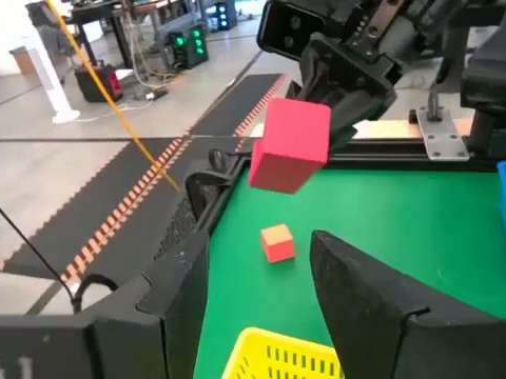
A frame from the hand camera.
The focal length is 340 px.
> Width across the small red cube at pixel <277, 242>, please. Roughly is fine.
around 0.04 m
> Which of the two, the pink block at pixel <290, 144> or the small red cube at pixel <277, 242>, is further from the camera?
the small red cube
